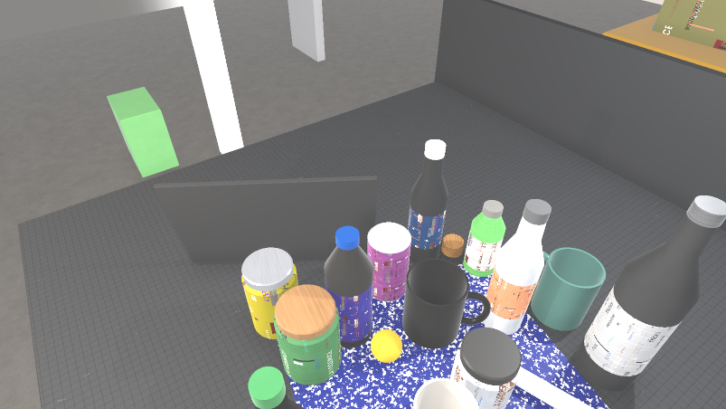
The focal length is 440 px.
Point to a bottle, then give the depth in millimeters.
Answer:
(649, 300), 495 millimeters

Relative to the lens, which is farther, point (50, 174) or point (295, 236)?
point (50, 174)

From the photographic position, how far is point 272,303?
603 mm

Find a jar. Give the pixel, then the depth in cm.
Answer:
(308, 334), 53.2 cm

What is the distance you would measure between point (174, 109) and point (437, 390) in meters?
2.619

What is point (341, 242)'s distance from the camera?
53.9 cm

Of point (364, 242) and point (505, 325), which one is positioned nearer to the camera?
point (505, 325)

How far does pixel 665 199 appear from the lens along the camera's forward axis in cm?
91.4

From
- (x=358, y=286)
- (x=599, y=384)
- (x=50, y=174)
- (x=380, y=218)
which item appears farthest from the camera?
(x=50, y=174)

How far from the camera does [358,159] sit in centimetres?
102.7

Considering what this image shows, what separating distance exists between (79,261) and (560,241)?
88.1cm

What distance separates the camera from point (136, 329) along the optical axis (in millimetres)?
677

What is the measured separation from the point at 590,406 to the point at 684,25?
1.273m

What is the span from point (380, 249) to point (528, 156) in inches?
22.16

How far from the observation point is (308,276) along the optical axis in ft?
2.492

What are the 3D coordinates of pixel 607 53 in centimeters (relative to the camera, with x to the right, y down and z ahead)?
(49.3, -30.4, 90.1)

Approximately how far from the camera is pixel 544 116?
1.077 metres

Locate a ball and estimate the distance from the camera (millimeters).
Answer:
(386, 346), 610 millimeters

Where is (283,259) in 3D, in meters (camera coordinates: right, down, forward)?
(-0.112, 0.077, 0.616)

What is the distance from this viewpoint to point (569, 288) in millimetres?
621
